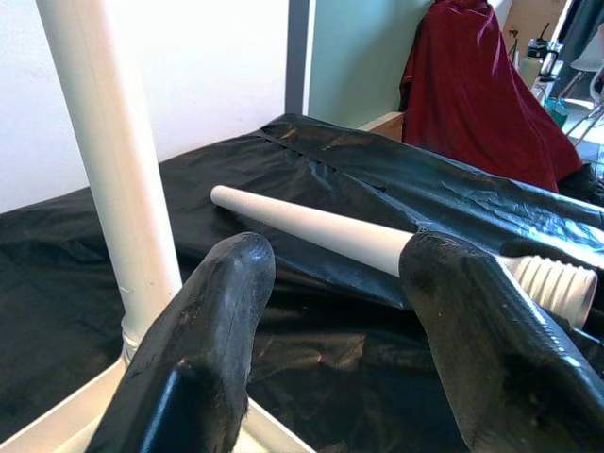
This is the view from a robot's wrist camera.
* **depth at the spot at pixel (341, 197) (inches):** 19
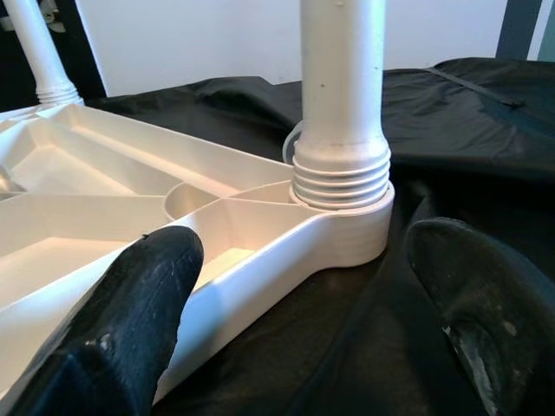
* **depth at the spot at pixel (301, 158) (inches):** 6
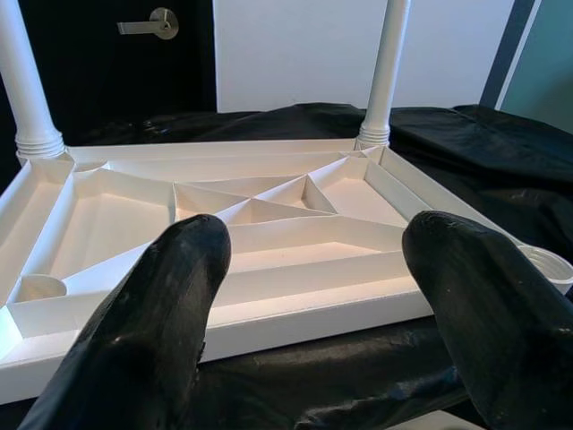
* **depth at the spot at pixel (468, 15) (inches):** 34
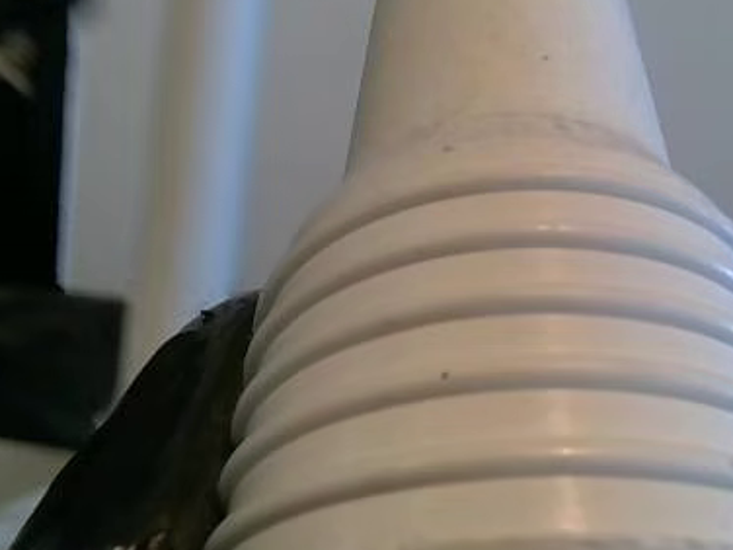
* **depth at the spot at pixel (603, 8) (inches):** 3
